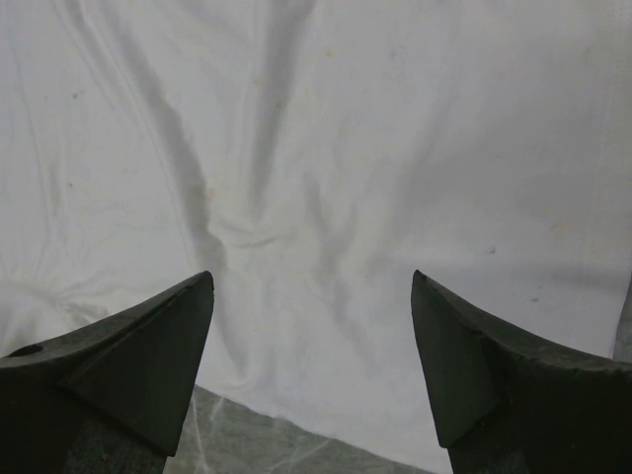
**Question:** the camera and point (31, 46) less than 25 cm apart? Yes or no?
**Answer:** no

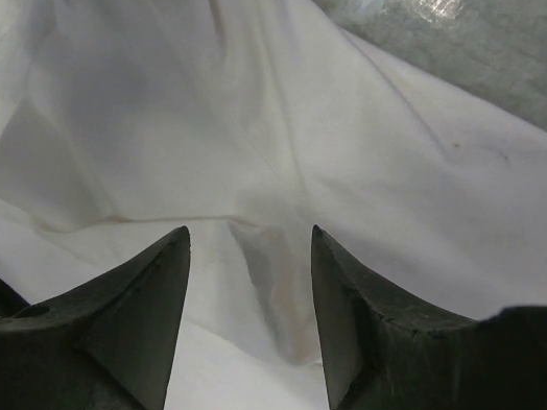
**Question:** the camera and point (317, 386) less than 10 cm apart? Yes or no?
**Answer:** no

